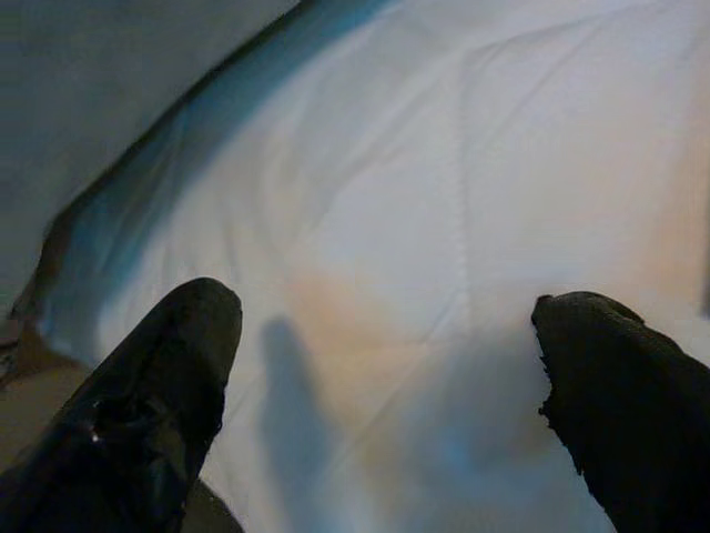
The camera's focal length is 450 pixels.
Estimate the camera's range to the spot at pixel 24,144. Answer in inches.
5.2
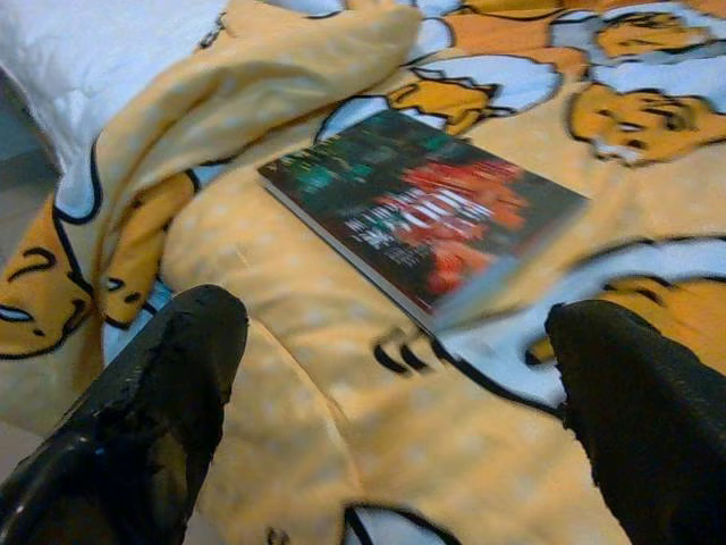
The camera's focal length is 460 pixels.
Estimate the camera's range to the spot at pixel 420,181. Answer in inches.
12.8
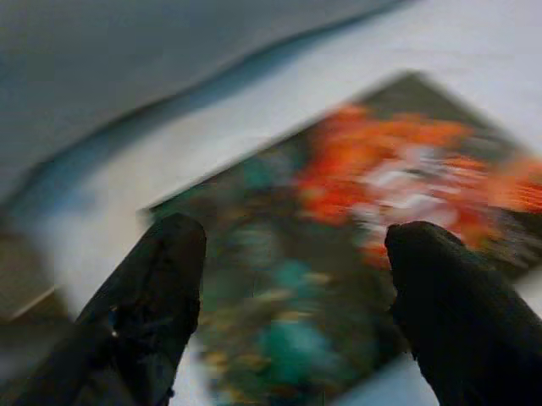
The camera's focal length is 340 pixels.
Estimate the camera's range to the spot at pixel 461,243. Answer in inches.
3.2
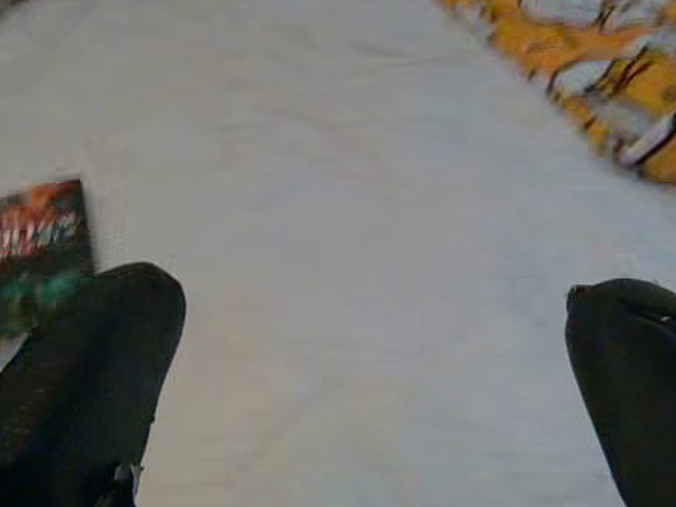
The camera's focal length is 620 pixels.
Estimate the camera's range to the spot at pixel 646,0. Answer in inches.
31.1
